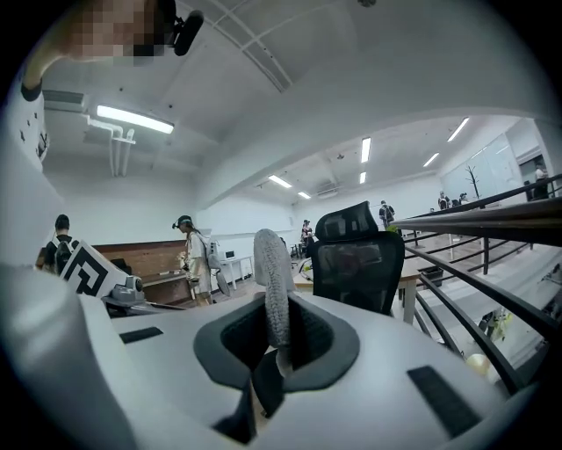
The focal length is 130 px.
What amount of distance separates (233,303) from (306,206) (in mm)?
5989

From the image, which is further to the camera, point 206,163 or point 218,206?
point 218,206

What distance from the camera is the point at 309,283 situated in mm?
789

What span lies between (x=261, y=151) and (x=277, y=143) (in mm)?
304

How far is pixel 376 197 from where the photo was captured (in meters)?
4.629

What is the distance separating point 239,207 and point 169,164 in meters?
2.346

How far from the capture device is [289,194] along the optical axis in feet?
18.470

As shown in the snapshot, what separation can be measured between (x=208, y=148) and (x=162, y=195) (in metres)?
1.452

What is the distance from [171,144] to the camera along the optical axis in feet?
5.935

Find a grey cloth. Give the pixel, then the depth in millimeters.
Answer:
(273, 282), 91 millimeters

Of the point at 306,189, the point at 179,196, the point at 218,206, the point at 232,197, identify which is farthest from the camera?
the point at 306,189

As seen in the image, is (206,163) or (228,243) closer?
(206,163)

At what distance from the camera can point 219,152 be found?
2.385 m

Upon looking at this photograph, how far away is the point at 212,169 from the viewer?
8.311 ft

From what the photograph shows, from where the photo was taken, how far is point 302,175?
181.13 inches

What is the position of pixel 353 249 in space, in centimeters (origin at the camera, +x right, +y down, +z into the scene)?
(33.1, 10.4, 57.0)

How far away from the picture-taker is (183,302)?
225.5 centimetres

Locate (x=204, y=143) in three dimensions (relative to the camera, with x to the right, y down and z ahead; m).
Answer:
(-1.633, -1.737, 2.273)
